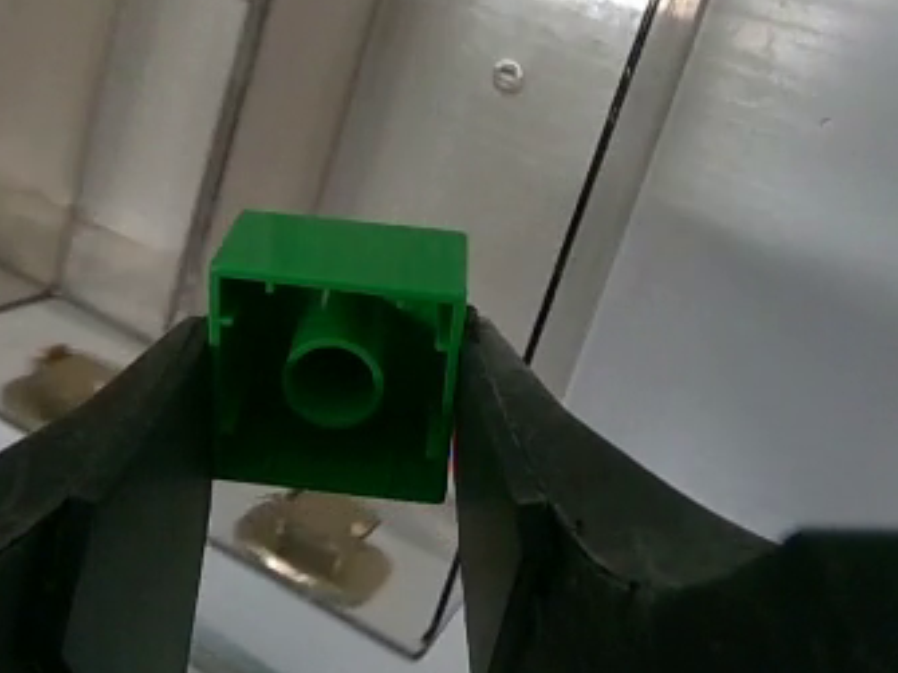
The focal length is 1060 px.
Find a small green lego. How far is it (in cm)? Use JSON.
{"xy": [336, 315], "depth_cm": 13.8}
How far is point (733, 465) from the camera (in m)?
0.248
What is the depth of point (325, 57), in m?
0.280
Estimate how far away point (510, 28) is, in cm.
26.0
